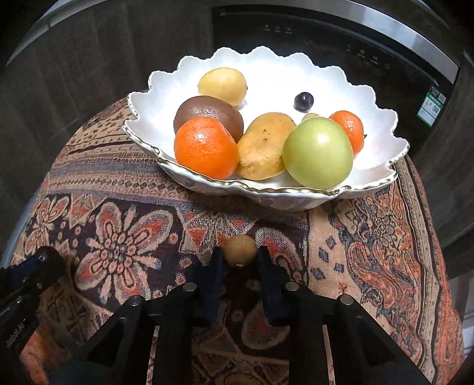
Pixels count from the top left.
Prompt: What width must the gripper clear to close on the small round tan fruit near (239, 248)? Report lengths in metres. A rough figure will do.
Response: That'd be about 0.02 m.

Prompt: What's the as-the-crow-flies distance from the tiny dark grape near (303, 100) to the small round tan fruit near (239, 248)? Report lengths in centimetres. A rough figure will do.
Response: Roughly 20 cm.

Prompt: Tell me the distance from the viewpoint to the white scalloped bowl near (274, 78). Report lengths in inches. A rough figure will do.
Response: 9 in from the camera.

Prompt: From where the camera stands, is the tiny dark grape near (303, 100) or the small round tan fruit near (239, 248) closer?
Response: That's the small round tan fruit.

